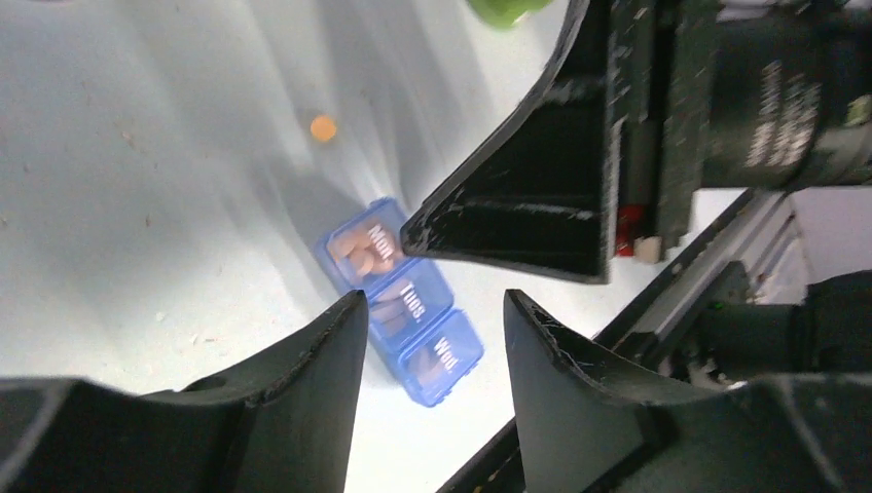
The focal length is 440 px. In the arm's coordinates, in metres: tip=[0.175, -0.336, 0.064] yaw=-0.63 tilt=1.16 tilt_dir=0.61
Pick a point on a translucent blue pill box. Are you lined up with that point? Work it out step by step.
Translucent blue pill box: pixel (425, 341)
Where the gripper would land if lowered straight down: (380, 307)
Offset right in the picture ~ 0.022 m
Offset up in the picture ~ -0.014 m
Picture right, in the arm's axes = (cos(yaw), sin(yaw)) = (cos(-0.63), sin(-0.63)) = (0.808, -0.589)
Picture up, in the arm's axes = (-sin(yaw), cos(yaw)) = (0.589, 0.808)
Move = offset right * picture right + offset up * picture up = 0.022 * (0.808, -0.589) + (-0.014) * (0.589, 0.808) = (0.010, -0.024) m
Target = tip + move = (0.175, -0.336) + (0.010, -0.024) = (0.185, -0.360) m
Length of the move = sqrt(0.010**2 + (-0.024)**2) = 0.026 m
Lined up (within 0.02 m)? 0.026 >= 0.02, so no
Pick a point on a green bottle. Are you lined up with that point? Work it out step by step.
Green bottle: pixel (504, 21)
Where the gripper would land if lowered straight down: (380, 307)
Offset right in the picture ~ 0.083 m
Offset up in the picture ~ 0.170 m
Picture right, in the arm's axes = (cos(yaw), sin(yaw)) = (cos(-0.63), sin(-0.63)) = (0.808, -0.589)
Picture up, in the arm's axes = (-sin(yaw), cos(yaw)) = (0.589, 0.808)
Move = offset right * picture right + offset up * picture up = 0.083 * (0.808, -0.589) + 0.170 * (0.589, 0.808) = (0.167, 0.088) m
Target = tip + move = (0.175, -0.336) + (0.167, 0.088) = (0.342, -0.248) m
Length of the move = sqrt(0.167**2 + 0.088**2) = 0.189 m
Lined up (within 0.02 m)? 0.189 >= 0.02, so no
